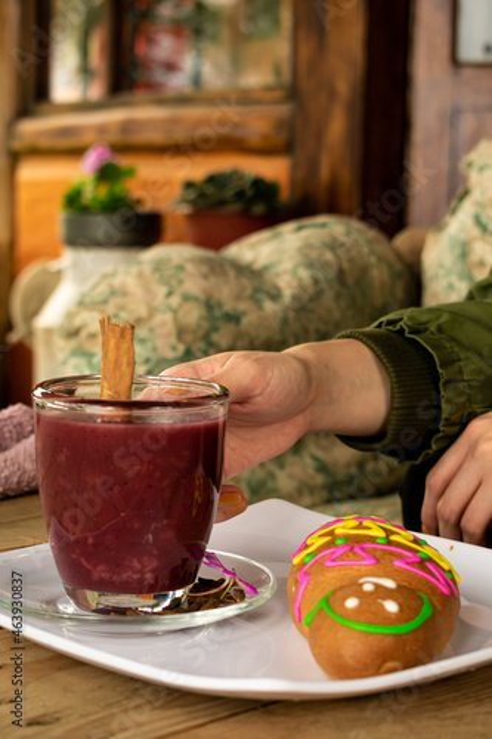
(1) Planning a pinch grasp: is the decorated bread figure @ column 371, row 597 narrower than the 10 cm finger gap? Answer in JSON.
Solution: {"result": true}
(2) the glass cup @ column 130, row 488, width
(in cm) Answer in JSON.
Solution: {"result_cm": 7}
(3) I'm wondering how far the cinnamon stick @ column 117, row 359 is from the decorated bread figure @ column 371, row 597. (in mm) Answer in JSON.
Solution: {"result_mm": 139}
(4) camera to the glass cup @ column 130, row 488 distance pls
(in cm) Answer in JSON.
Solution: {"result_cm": 57}
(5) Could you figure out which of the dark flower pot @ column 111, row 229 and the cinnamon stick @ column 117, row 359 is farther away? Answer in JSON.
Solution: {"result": "dark flower pot"}
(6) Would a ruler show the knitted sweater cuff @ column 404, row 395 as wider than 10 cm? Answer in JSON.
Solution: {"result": false}
